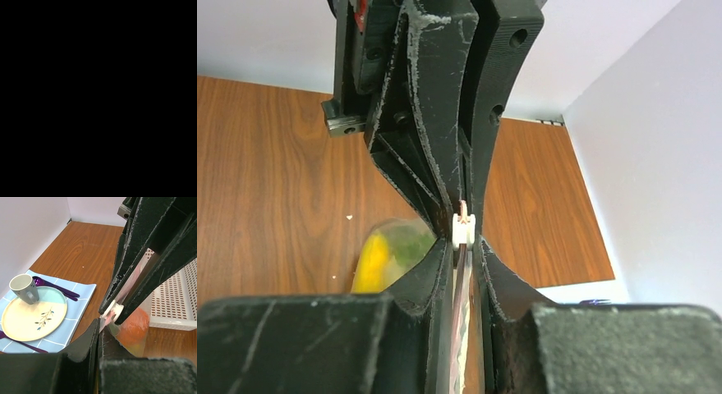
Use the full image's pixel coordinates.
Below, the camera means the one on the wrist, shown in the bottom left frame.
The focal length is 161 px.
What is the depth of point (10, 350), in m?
0.447
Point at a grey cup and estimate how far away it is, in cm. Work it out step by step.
Pixel: (24, 288)
Endpoints: (15, 277), (38, 300)
Span in the image = √((38 − 15)² + (300 − 277)²) = 33 px
Real span ≈ 10.1 cm
Depth = focal length × real span ÷ span in the image = 161 × 10.1 ÷ 33 = 49.3 cm
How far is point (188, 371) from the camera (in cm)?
3.2
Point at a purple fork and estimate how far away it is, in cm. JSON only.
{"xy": [0, 334], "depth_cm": 47.8}
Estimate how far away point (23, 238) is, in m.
0.628
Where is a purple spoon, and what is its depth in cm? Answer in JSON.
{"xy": [39, 281], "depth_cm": 60.0}
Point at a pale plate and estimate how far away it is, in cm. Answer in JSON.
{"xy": [33, 314], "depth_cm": 51.4}
